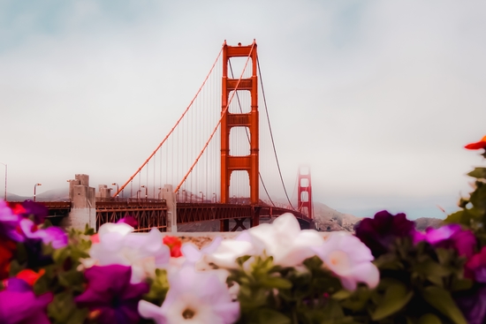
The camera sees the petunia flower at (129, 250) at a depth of 703 millimetres.
